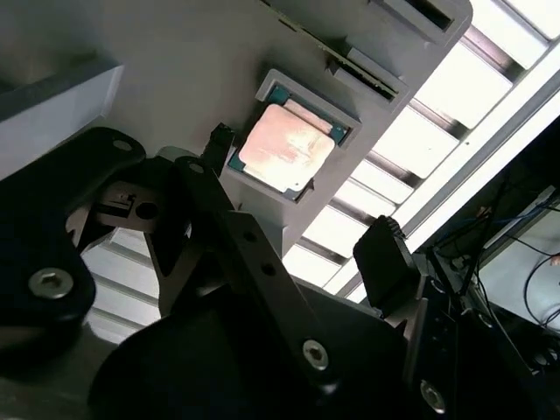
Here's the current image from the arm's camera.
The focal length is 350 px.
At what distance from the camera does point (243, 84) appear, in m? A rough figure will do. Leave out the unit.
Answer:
0.19
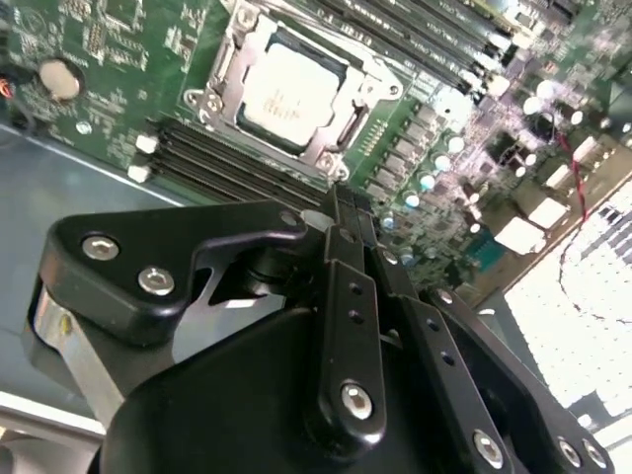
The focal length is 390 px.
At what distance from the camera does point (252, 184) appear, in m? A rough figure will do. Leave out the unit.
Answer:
0.24
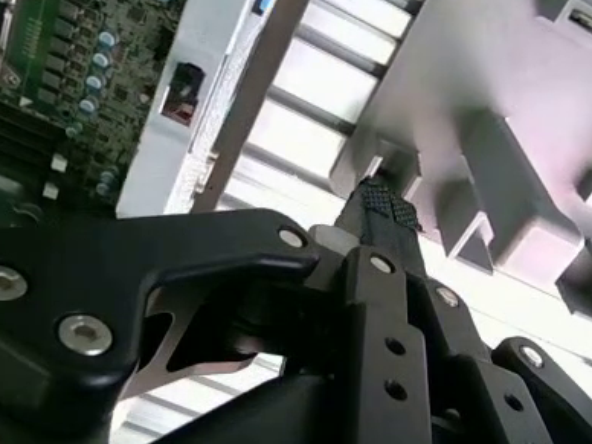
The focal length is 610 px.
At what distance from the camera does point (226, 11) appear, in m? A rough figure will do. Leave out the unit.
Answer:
0.18
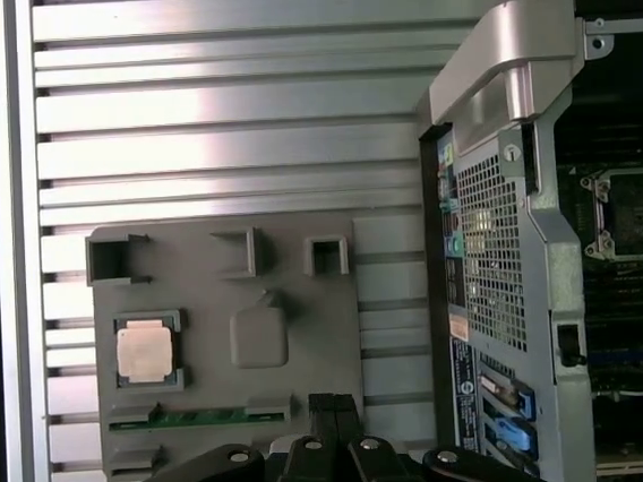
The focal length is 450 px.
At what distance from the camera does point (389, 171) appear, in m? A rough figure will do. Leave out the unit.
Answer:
0.39
